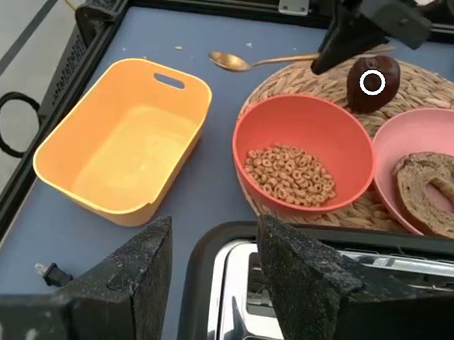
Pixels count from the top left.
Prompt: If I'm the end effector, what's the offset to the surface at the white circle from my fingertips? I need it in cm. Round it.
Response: 21 to the right, 3 up and 31 forward

